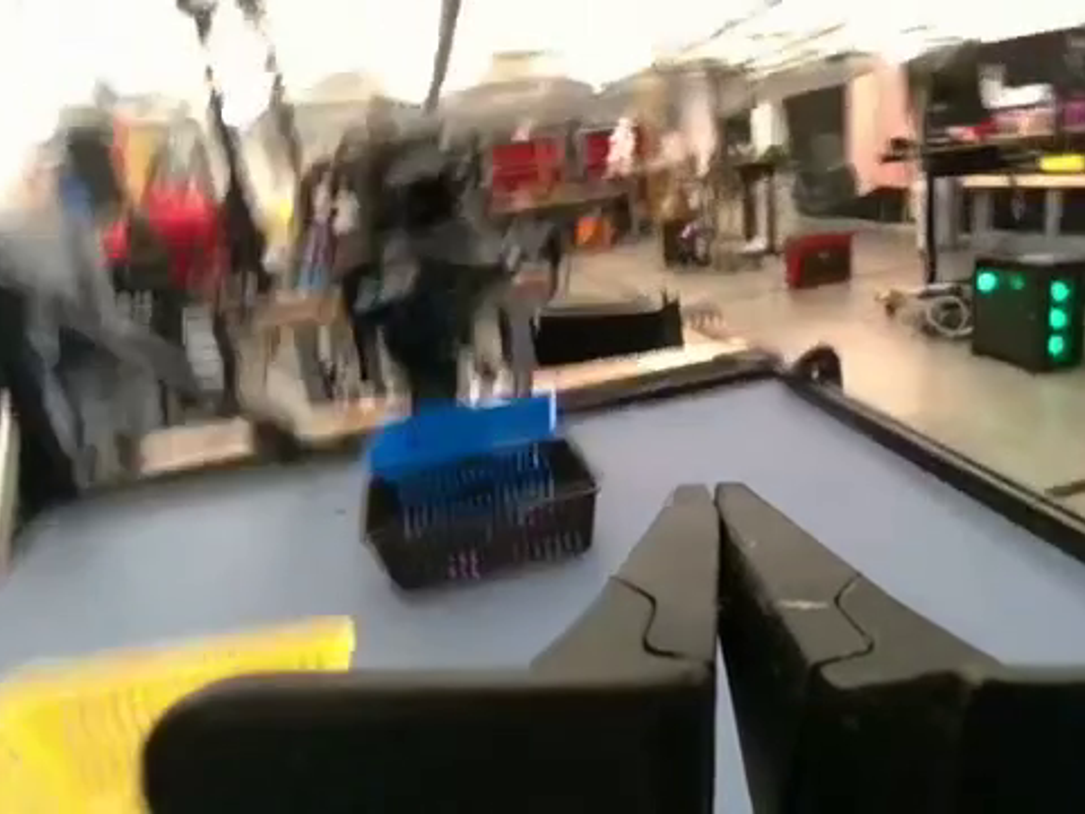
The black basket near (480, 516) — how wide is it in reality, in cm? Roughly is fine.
That'd be about 14 centimeters.

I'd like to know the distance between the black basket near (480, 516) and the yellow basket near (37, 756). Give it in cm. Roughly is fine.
Close to 23 centimeters.

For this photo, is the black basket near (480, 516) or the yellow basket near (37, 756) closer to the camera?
The yellow basket, I think.

